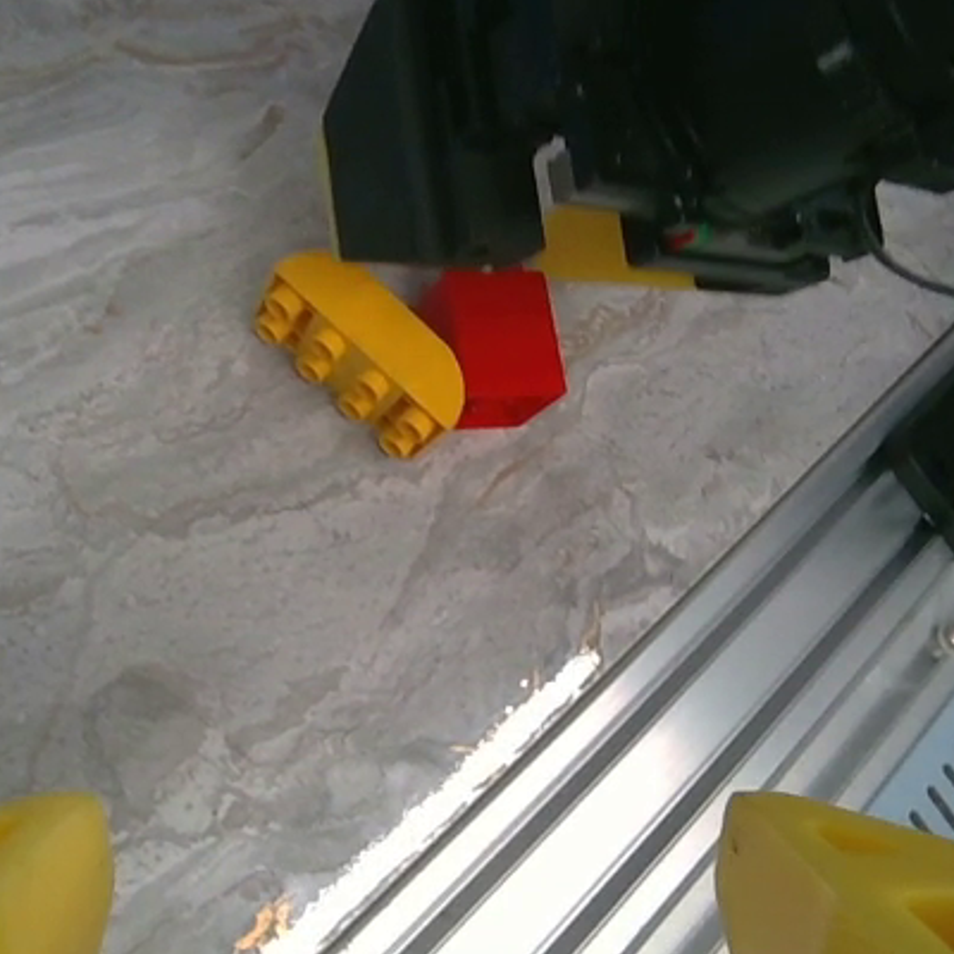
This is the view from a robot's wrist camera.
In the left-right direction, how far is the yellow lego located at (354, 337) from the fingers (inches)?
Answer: Roughly 0.6 in left.
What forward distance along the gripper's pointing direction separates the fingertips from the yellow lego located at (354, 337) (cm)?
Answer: Approximately 17.2 cm.
